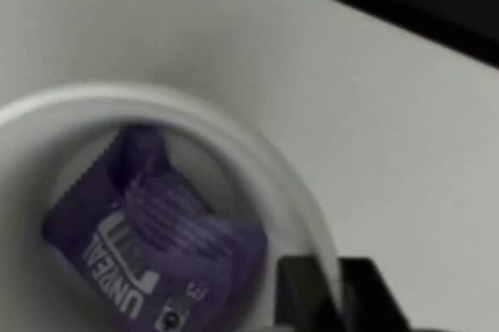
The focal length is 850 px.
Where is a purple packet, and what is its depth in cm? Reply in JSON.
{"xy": [163, 246], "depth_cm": 23.1}
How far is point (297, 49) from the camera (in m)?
0.277
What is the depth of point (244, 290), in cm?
22.4
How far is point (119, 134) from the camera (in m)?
0.256
